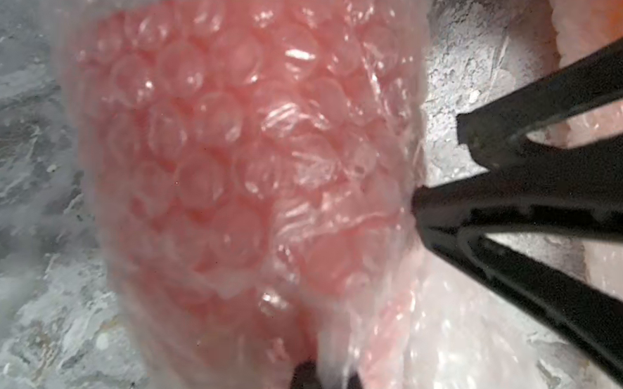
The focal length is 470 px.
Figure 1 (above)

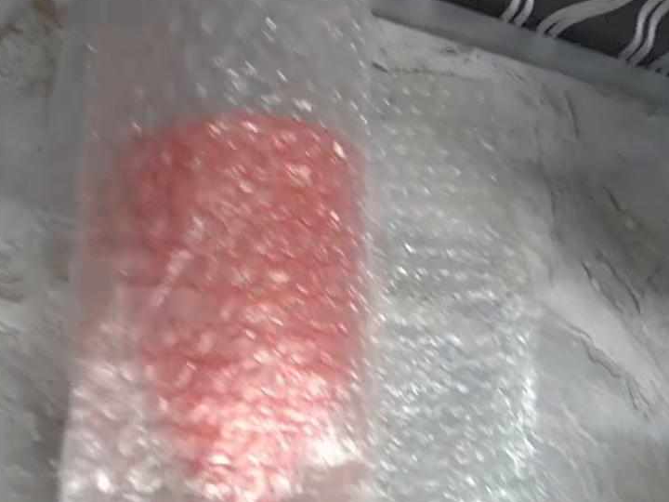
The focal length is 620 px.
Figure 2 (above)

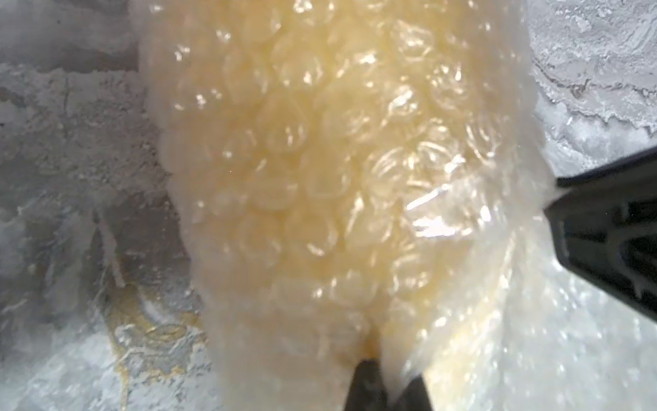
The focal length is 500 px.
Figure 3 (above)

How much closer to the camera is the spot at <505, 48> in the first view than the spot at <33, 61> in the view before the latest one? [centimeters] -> 4.8 cm.
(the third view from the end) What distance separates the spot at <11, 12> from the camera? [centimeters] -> 16.6 cm.
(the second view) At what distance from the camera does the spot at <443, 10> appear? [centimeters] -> 33.1 cm.
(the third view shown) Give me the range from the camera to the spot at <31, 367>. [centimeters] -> 15.3 cm.
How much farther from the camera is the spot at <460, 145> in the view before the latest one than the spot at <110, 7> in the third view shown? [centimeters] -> 15.6 cm.
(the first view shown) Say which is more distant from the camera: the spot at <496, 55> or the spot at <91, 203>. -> The spot at <496, 55>.
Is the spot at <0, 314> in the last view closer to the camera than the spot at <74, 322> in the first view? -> Yes.
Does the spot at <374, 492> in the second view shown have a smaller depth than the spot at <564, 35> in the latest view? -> No.
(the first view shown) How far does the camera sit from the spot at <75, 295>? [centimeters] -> 17.6 cm.
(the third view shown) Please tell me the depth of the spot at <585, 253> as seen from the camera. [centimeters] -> 11.1 cm.
